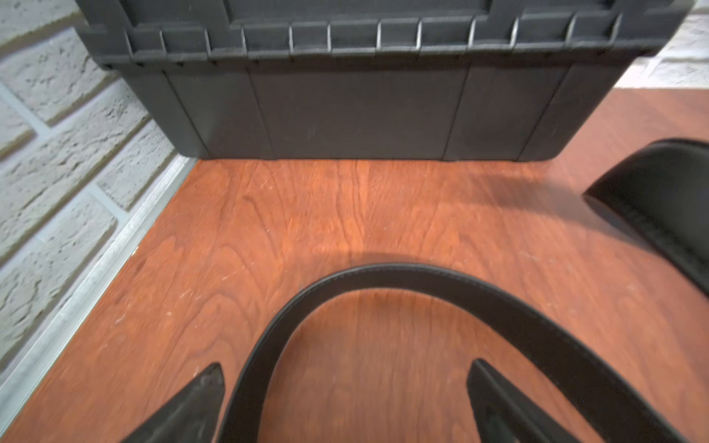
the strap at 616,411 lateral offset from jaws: right by 5 in
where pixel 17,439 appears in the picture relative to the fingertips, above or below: below
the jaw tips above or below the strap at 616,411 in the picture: above
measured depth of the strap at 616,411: 5 in
